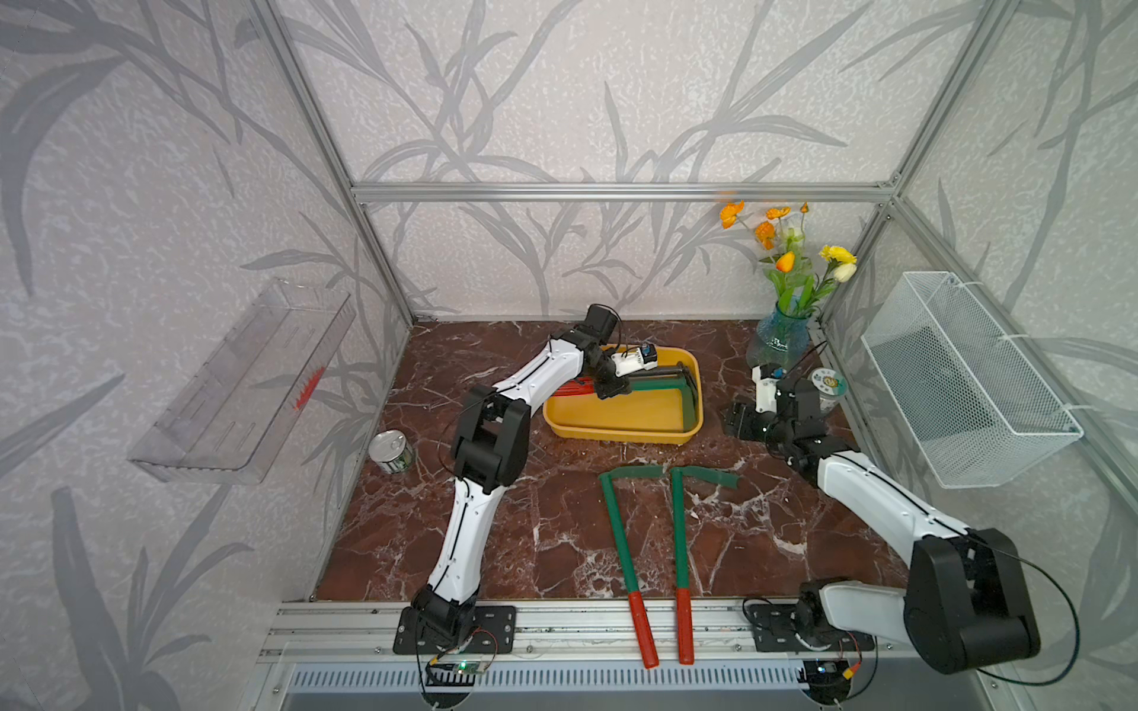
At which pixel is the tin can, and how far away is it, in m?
(389, 449), 0.919 m
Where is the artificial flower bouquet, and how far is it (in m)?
(799, 285), 0.965 m
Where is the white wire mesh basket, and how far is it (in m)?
(991, 425), 0.610 m
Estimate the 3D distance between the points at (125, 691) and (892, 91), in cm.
147.9
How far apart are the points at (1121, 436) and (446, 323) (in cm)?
131.6
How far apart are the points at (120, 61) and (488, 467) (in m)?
0.666
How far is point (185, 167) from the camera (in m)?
0.604
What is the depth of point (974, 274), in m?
0.787
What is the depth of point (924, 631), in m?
0.440
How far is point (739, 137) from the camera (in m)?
0.903
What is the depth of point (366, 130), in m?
0.877
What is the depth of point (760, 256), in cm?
111.8
